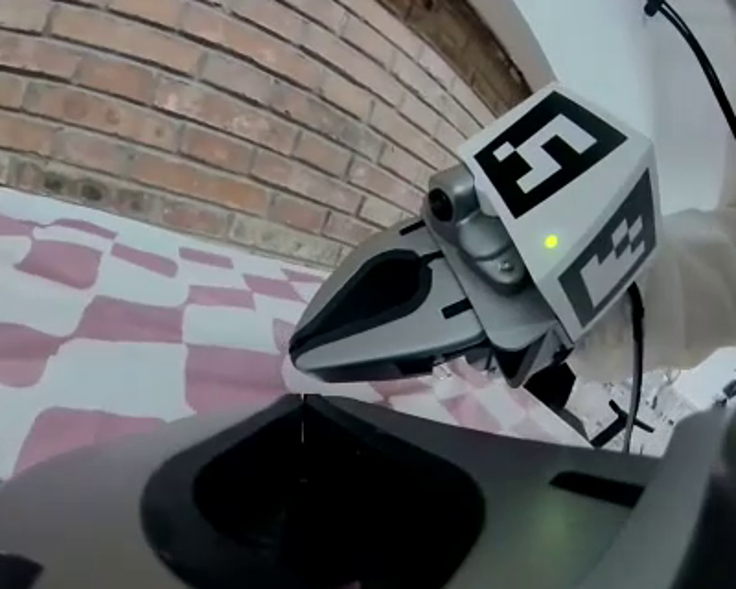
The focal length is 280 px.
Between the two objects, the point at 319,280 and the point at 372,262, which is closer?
the point at 372,262

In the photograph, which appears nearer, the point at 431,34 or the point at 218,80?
the point at 218,80

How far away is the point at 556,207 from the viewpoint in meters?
0.089

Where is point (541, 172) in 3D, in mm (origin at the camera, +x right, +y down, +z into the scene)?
(69, -44, 97)

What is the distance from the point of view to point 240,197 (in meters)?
0.407

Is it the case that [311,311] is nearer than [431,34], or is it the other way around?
[311,311]

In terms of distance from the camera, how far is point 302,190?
1.538ft

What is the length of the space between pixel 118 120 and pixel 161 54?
11.6cm

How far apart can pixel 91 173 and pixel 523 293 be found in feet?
1.652

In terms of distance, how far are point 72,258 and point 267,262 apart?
0.310m

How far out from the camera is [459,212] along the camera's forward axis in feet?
0.429

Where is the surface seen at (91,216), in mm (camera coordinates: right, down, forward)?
(-388, -104, 261)

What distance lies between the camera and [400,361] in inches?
5.28

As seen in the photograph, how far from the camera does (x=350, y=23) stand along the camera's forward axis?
0.357 m

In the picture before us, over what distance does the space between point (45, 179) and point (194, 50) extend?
297 mm

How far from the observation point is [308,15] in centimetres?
31.4

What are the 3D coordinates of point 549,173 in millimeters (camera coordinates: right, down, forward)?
(70, -42, 94)

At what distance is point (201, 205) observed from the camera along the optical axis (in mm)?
375

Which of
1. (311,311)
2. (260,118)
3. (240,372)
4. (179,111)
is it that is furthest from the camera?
(260,118)

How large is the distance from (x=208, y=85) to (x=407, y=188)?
45.3 centimetres

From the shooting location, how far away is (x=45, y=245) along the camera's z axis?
0.529ft

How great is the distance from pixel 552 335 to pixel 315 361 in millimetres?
111

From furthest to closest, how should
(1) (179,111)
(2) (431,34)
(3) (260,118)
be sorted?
(2) (431,34)
(3) (260,118)
(1) (179,111)
